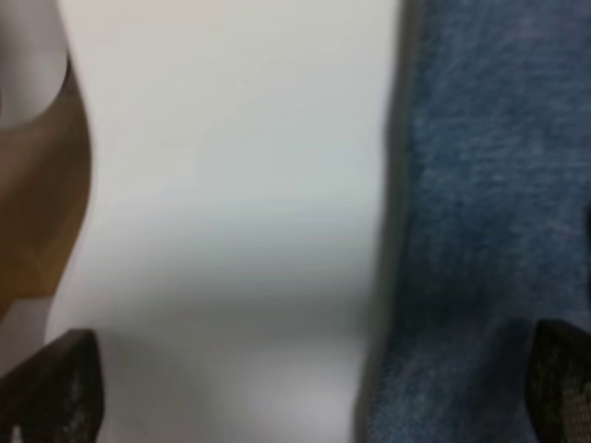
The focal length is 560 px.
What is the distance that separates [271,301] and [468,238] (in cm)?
4.1

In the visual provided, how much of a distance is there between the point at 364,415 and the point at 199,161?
0.068m

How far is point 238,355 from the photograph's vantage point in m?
0.119

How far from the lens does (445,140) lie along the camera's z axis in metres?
0.103

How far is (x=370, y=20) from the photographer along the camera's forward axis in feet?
0.335

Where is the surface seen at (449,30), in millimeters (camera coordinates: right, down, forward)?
(26, -33, 98)

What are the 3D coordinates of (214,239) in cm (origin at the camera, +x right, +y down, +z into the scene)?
(-1.6, 0.4, 11.1)

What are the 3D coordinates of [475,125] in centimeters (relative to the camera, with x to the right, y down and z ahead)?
(3.2, -1.7, 10.2)

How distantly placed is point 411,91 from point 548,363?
57mm

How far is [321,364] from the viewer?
12.2 cm

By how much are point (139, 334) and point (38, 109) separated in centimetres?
4.8

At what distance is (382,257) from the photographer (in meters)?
0.116

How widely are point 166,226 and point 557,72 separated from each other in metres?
0.077

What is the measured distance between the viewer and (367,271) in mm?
116

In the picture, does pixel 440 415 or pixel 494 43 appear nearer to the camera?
pixel 494 43

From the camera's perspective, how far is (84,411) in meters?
0.102

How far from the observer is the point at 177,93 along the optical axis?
103 mm

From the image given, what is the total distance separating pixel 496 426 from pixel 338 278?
5.2 centimetres

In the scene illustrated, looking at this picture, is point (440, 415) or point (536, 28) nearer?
point (536, 28)

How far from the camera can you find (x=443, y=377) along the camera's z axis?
122 millimetres
